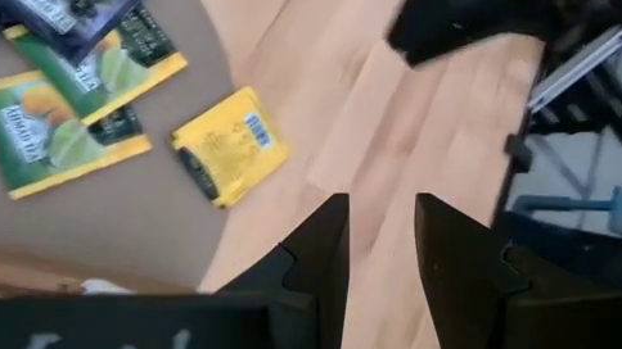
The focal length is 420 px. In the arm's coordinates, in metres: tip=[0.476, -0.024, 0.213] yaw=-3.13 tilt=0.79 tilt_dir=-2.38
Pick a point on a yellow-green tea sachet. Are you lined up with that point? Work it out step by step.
Yellow-green tea sachet: at (50, 150)
Going straight down, the gripper lands at: (174, 211)
Gap right in the picture ≈ -0.073 m
Gap up in the picture ≈ 0.035 m
Picture right, in the arm's axes = (cos(yaw), sin(yaw)) = (cos(-3.13), sin(-3.13)) = (-1.000, -0.012)
Picture up, in the arm's axes = (-sin(yaw), cos(yaw)) = (0.012, -1.000)
Move = gap right × picture right + gap up × picture up = -0.073 × (-1.000, -0.012) + 0.035 × (0.012, -1.000) = (0.073, -0.034) m
Goal = tip + move = (0.476, -0.024) + (0.073, -0.034) = (0.549, -0.058) m
Distance to move = √(0.073² + (-0.034)²) = 0.081 m
Lined up (within 0.02 m)? 0.081 ≥ 0.02, so no
